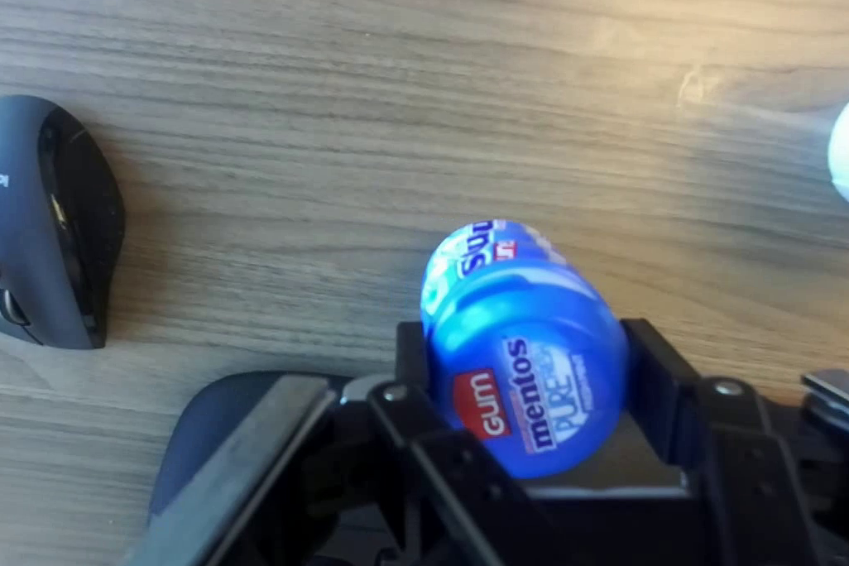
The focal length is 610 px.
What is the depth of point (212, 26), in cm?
24.8
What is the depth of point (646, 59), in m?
0.248
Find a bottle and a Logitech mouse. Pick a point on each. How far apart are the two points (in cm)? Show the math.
Bottle: at (525, 335), depth ≈ 14.0 cm
Logitech mouse: at (25, 205), depth ≈ 22.9 cm
Gap across the image ≈ 17.8 cm
Depth gap = 22.9 - 14.0 = 8.9 cm
Distance = sqrt(gap across the image^2 + depth gap^2) = sqrt(17.8^2 + 8.9^2) = 19.9 cm
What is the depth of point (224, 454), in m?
0.104
